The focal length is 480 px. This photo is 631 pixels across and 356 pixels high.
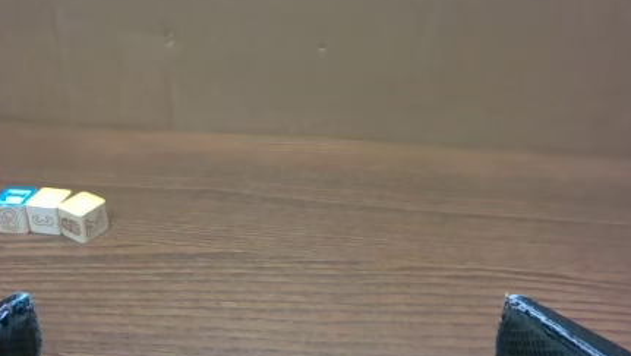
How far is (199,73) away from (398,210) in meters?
0.304

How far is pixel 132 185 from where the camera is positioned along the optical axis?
497 millimetres

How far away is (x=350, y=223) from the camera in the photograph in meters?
0.469

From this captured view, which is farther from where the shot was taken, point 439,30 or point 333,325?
point 439,30

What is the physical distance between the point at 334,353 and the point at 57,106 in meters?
0.516

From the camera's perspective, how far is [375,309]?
37.0cm

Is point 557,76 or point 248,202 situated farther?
point 557,76

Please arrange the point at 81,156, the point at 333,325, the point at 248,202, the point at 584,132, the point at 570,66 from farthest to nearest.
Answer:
the point at 584,132, the point at 570,66, the point at 81,156, the point at 248,202, the point at 333,325

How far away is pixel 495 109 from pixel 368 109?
16.1 centimetres

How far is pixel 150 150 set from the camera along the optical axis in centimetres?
57.5

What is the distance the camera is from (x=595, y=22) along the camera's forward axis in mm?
573

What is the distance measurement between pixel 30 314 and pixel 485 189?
0.521 meters

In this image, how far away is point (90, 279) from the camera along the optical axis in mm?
368

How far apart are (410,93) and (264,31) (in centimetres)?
20.1

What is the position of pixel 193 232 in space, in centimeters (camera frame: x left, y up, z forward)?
(11.3, -5.0, 43.5)

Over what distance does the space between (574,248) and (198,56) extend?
46.0cm

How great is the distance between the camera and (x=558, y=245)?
0.466m

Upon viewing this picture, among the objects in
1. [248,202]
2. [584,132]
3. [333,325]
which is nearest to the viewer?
[333,325]

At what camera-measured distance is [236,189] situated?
19.99 inches

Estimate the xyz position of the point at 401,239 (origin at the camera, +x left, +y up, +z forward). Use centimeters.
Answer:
(-7.8, -5.6, 45.4)

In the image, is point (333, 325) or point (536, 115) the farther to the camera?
point (536, 115)

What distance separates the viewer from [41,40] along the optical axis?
0.574 metres

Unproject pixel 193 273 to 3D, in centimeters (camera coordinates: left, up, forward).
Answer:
(10.0, -7.8, 38.6)
